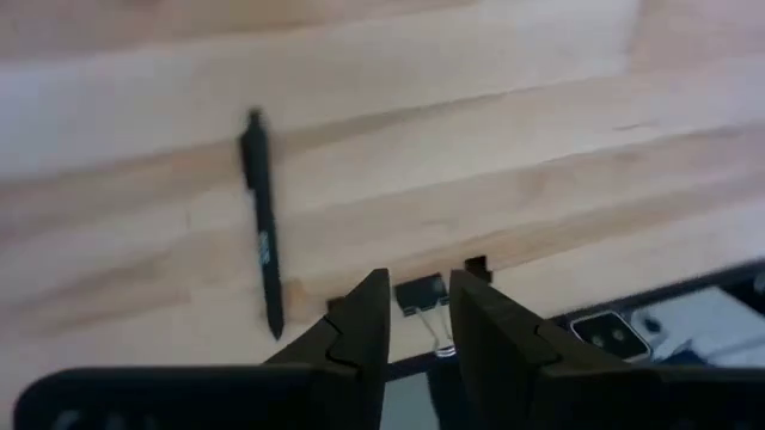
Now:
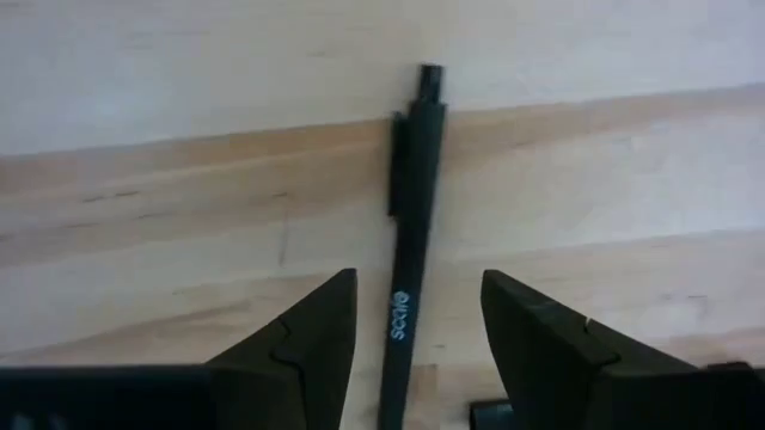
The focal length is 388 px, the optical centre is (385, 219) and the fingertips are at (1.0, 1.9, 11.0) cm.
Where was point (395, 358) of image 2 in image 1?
[267, 278]
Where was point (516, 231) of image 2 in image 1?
[329, 191]
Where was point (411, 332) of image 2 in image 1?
[275, 259]
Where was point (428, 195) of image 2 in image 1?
[267, 177]
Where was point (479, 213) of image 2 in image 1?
[303, 183]
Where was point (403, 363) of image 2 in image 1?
[274, 280]
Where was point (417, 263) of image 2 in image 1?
[268, 215]
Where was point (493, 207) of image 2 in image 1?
[310, 179]
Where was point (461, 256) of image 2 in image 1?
[298, 209]
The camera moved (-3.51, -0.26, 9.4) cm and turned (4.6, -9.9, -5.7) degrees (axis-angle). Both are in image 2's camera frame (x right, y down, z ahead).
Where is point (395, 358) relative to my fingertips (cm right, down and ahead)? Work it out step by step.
In image 1: (267, 278)
Lens distortion: small
Without the rotation = (267, 278) rotated by (-4.6, 9.9, 5.7) degrees = (329, 299)
Disparity in x = 329 − 395 = -66 px
Pixels from centre = 329 − 385 = -56 px
Depth = (focal length × move right − pixels from centre × move ahead) / disparity = (388 × (-3.51) − (-56) × 9.4) / (-66) = (-1361.88 − (-526.4)) / (-66) = -835.48 / (-66) = 12.7 cm
Right of the camera = (x − centre x) × depth / focal length = (395 − 385) × 12.7 / 388 = 0.3 cm
Down from the camera = (y − centre y) × depth / focal length = (358 − 219) × 12.7 / 388 = 4.5 cm
Offset = (right, down, depth) − fingertips = (0.3, 4.5, 12.7) − (1.0, 1.9, 11.0) = (-0.7, 2.6, 1.7) cm
Between the fingers? no
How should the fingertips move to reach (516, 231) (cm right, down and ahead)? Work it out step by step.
In image 1: (329, 191)
Lens distortion: small
Without the rotation = (329, 191) rotated by (-4.6, 9.9, 5.7) degrees = (398, 220)
Disparity in x = 398 − 516 = -118 px
Pixels from centre = 398 − 385 = 13 px
Depth = (focal length × move right − pixels from centre × move ahead) / disparity = (388 × (-3.51) − 13 × 9.4) / (-118) = (-1361.88 − 122.2) / (-118) = -1484.08 / (-118) = 12.6 cm
Right of the camera = (x − centre x) × depth / focal length = (516 − 385) × 12.6 / 388 = 4.3 cm
Down from the camera = (y − centre y) × depth / focal length = (231 − 219) × 12.6 / 388 = 0.4 cm
Offset = (right, down, depth) − fingertips = (4.3, 0.4, 12.6) − (1.0, 1.9, 11.0) = (3.3, -1.5, 1.6) cm
Between the fingers? no
